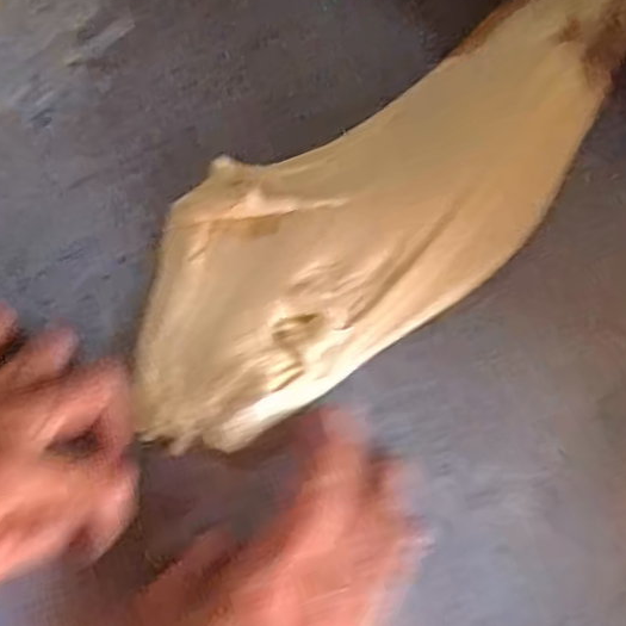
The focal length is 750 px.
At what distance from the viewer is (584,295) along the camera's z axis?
38.6cm

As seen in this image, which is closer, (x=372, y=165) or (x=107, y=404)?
(x=107, y=404)

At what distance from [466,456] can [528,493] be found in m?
0.03

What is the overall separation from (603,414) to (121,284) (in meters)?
0.24

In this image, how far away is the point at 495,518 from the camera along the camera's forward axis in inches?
13.76

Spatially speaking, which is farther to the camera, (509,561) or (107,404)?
(509,561)

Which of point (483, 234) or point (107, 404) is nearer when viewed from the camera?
point (107, 404)

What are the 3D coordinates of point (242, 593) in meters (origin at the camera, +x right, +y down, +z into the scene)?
(-0.027, 0.102, 0.279)

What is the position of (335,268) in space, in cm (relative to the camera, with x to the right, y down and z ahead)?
(1.0, -2.1, 35.3)

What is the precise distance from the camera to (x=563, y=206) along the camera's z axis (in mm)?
390

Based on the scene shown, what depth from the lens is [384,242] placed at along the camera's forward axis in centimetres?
36.0

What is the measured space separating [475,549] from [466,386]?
72 millimetres

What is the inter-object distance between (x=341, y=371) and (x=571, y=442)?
0.11 m

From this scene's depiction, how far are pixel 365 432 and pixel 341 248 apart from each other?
85 mm

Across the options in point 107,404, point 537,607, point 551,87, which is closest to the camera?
point 107,404

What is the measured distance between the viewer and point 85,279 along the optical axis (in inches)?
13.85

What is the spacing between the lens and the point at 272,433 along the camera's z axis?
0.35 metres

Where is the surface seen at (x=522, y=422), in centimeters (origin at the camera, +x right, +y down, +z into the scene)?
(9.7, 5.1, 36.7)

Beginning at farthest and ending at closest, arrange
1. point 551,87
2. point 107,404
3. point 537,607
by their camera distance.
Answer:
point 551,87 → point 537,607 → point 107,404

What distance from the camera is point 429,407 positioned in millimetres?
362

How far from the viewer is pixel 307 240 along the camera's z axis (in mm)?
352

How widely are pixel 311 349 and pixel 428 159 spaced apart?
0.370 feet

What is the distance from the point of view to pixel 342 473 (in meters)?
0.29
